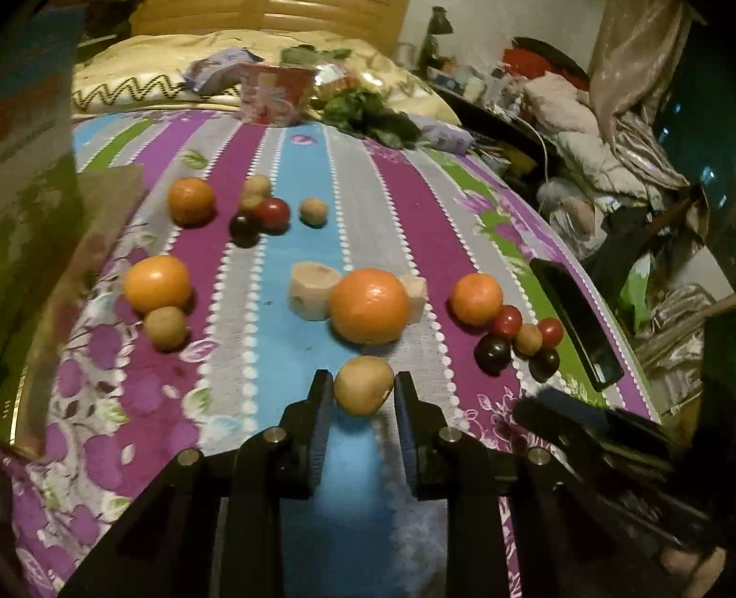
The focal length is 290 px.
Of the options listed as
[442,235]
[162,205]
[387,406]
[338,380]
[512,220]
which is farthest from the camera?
[512,220]

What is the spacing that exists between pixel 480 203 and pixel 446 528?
35.7cm

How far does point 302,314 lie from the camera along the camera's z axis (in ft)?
0.554

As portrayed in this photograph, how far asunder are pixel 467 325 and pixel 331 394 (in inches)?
5.09

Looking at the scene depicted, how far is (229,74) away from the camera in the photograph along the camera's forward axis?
373mm

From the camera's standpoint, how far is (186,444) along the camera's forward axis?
101 millimetres

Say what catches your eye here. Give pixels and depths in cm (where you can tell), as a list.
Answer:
- striped cloth (290, 187): 26.4 cm
- pink tub (272, 94): 33.4 cm
- printed box (24, 178)
- small tan fruit (362, 391): 11.5 cm
- big orange (370, 305): 14.5 cm

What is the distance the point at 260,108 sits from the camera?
13.74 inches

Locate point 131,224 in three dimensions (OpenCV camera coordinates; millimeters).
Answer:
(-170, -55, 156)

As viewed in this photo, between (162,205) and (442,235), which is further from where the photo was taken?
(442,235)

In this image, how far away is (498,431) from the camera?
0.154 m

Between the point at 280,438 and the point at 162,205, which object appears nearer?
the point at 280,438

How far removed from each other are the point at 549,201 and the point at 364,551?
4.745 ft

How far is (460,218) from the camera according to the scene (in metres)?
0.305

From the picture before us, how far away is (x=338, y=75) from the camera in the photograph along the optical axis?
43.9 centimetres

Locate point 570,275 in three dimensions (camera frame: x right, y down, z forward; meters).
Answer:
(0.246, -0.030, 0.297)

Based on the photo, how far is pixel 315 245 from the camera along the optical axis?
0.726ft

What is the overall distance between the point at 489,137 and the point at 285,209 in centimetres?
117.9
